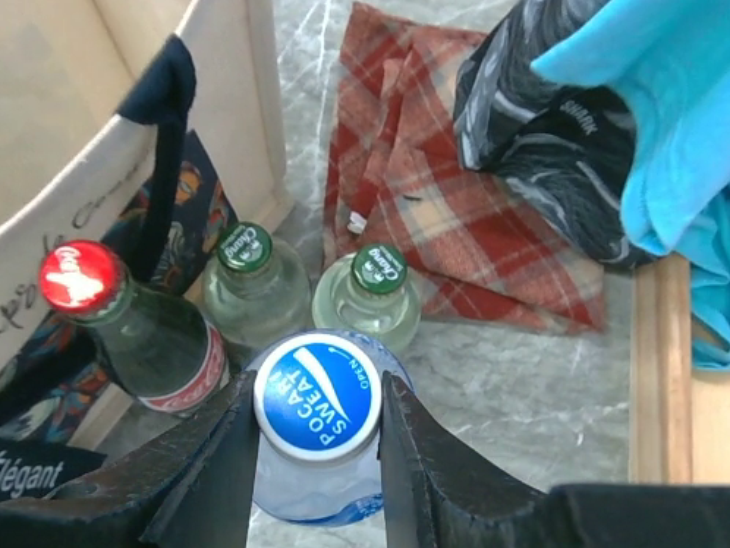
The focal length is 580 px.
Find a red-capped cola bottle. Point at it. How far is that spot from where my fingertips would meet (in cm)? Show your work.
Where the fingertips would meet: at (318, 387), depth ~ 14.9 cm
Red-capped cola bottle: at (160, 349), depth ~ 25.4 cm
Forward = object depth - fingertip depth = 25.4 - 14.9 = 10.5 cm
Right of the fingertips ~ -7.3 cm
Down from the fingertips ~ -0.4 cm
Straight-line distance = sqrt(forward**2 + right**2 + down**2) = sqrt(10.5**2 + (-7.3)**2 + (-0.4)**2) = 12.8 cm
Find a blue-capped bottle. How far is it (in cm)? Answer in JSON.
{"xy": [317, 389], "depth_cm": 13.3}
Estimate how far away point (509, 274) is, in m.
0.42
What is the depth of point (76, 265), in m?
0.19
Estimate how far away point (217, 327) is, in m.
0.32
